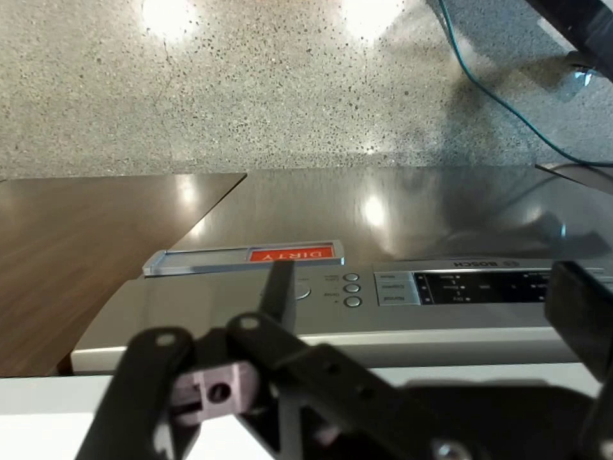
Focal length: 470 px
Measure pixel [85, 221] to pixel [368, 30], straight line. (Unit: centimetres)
About 67.8 centimetres.

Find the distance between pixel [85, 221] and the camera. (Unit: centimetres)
66.7 centimetres, roughly.

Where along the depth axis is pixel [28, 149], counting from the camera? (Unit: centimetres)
It's about 110.6 centimetres away.

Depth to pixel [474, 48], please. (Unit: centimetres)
98.0 centimetres.

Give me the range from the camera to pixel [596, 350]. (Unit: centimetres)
Approximately 12.7 centimetres.

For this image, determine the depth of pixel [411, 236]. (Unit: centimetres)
51.5 centimetres from the camera.

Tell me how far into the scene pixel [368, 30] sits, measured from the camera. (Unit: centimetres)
I'd say 98.7 centimetres.

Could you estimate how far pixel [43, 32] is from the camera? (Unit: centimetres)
Somewhere near 103.5 centimetres.

